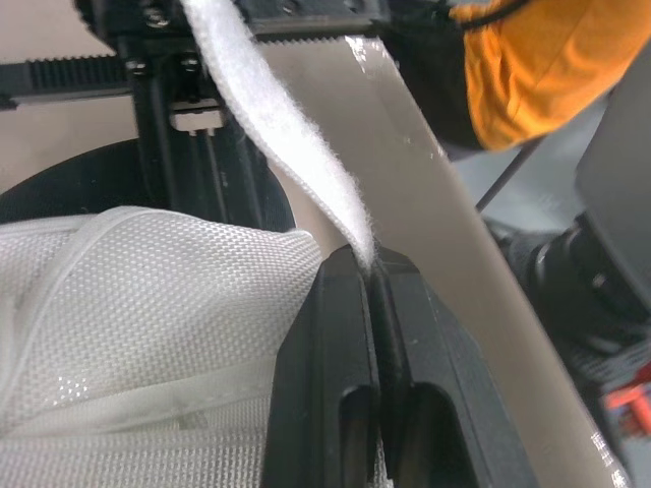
Where along the depth axis is the point at (x=376, y=251), counting from the camera in centimeters? -> 8.5
Who's closer to the camera, the point at (x=77, y=370) or the point at (x=178, y=108)? -> point at (x=77, y=370)
How far does the camera sit from the point at (x=136, y=110) in centimeters? -> 10.9
Taking 200 centimetres as the threshold, is the point at (x=521, y=67) beyond it from the camera? Answer yes or no. -> no
What's the camera depth reading for the point at (x=195, y=431) in centimeters? -> 8.0
Determine whether the point at (x=509, y=94) is located at a distance greater than 130 centimetres from the camera. Answer yes or no. -> no
Please estimate how far the point at (x=77, y=370) lies from the point at (x=376, y=251). Answer in centimeters. -> 6.5
